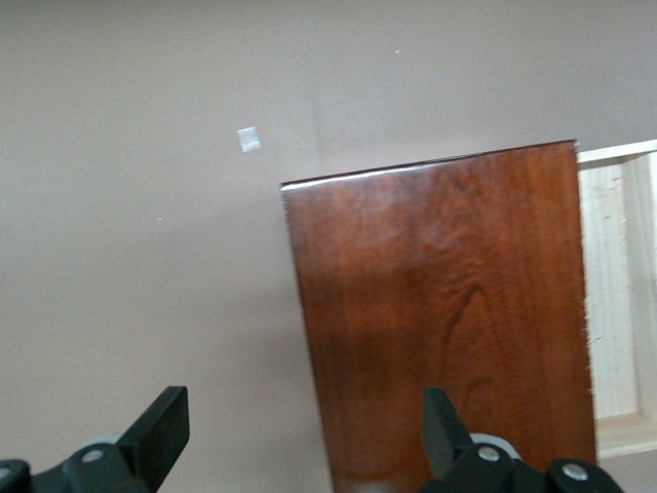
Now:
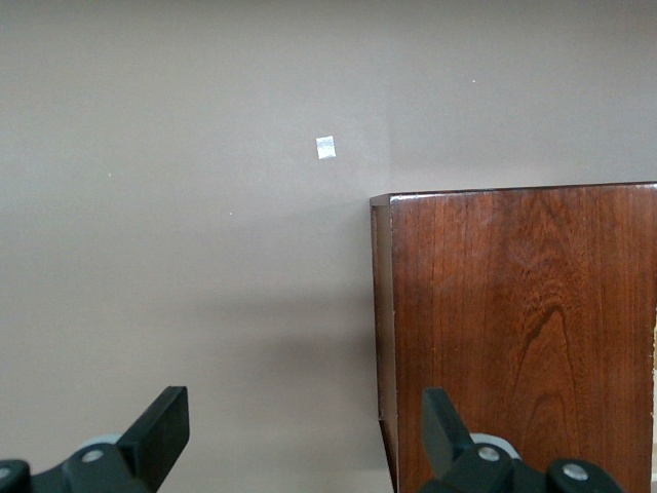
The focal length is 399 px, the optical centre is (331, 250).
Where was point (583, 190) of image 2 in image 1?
[491, 158]
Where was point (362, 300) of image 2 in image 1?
hidden
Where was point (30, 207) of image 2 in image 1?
out of view
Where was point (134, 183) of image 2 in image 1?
[57, 197]
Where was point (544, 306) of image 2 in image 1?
[464, 287]
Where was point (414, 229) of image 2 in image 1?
[311, 219]
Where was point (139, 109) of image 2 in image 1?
[50, 119]
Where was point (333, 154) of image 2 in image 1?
[257, 145]
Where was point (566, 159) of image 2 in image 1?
[505, 125]
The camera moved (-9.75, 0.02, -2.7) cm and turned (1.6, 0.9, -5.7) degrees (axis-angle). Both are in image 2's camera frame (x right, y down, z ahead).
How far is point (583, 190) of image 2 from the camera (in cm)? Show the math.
Same point in image 1: (491, 158)
Lens distortion: small
Corrected for the turn = (491, 158) rotated by (-1.6, -0.9, 5.7) degrees = (491, 186)
Disparity in x = 491 - 583 = -92 px
Pixels from centre = 491 - 331 = 160 px
Depth = (focal length * move right - pixels from centre * move ahead) / disparity = (399 * (-9.75) - 160 * (-2.7)) / (-92) = (-3890.25 - (-432)) / (-92) = -3458.25 / (-92) = 37.6 cm
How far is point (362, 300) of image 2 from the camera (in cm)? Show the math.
Same point in image 1: hidden, so can't triangulate
Depth ~ 59.3 cm
